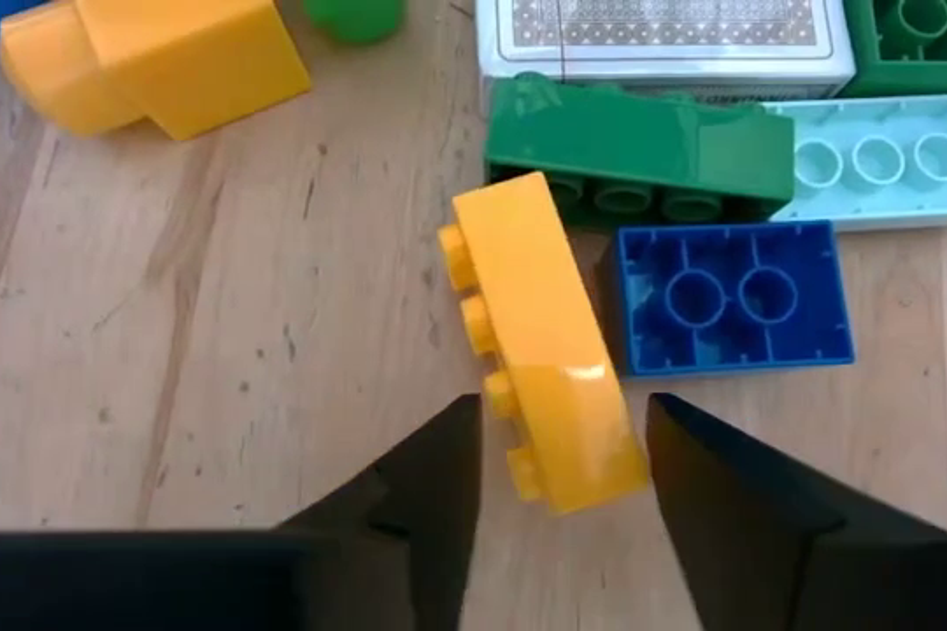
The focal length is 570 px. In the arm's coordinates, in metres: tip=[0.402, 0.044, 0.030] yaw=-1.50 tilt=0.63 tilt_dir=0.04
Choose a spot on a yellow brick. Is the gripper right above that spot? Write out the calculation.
Yellow brick: at (534, 342)
Spot straight below the gripper: (563, 414)
Gap right in the picture ≈ -0.006 m
Gap up in the picture ≈ 0.012 m
Picture right, in the arm's axes = (cos(yaw), sin(yaw)) = (cos(-1.50), sin(-1.50)) = (0.071, -0.997)
Picture up, in the arm's axes = (-sin(yaw), cos(yaw)) = (0.997, 0.071)
Move = gap right × picture right + gap up × picture up = -0.006 × (0.071, -0.997) + 0.012 × (0.997, 0.071) = (0.012, 0.007) m
New position = tip + move = (0.402, 0.044) + (0.012, 0.007) = (0.414, 0.051) m
Length of the move = √(0.012² + 0.007²) = 0.014 m
Lined up (within 0.02 m)? 0.014 < 0.02, so yes
